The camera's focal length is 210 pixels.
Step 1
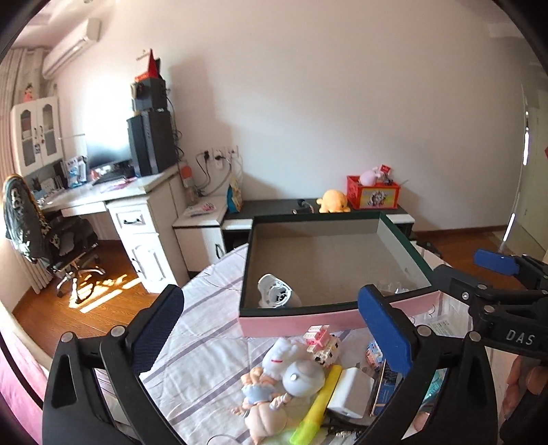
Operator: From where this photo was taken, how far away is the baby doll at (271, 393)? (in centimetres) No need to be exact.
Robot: roughly 16 cm
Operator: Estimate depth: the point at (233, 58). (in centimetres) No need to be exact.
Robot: roughly 102 cm
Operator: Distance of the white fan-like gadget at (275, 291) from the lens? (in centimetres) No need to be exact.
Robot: roughly 26 cm
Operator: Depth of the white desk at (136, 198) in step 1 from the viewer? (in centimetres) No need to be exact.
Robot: roughly 91 cm
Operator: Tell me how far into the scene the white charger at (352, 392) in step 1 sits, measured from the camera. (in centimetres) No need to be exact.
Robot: roughly 15 cm
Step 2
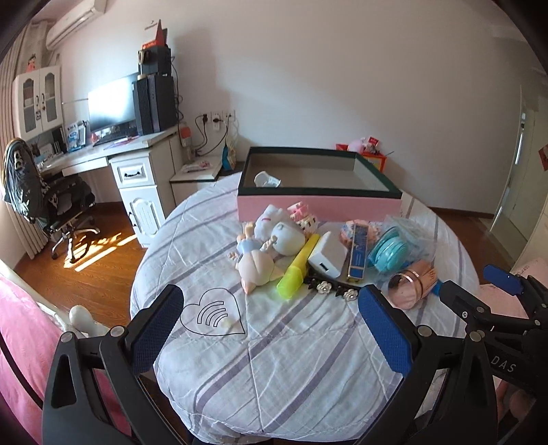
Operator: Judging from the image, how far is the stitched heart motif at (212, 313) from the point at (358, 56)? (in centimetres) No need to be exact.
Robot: roughly 168 cm
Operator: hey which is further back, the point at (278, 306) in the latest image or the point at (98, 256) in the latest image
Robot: the point at (98, 256) in the latest image
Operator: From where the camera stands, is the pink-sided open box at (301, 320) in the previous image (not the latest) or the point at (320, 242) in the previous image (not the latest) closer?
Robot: the pink-sided open box at (301, 320) in the previous image (not the latest)
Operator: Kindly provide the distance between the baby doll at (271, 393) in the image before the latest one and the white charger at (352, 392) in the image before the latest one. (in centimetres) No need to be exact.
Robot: roughly 8 cm
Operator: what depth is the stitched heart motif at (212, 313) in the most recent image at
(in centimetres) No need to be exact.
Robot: roughly 20 cm
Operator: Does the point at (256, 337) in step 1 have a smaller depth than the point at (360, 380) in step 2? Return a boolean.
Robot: false
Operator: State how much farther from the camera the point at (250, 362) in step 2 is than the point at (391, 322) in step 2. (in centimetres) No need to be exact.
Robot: roughly 9 cm
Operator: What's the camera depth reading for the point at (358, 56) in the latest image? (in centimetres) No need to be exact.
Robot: roughly 103 cm
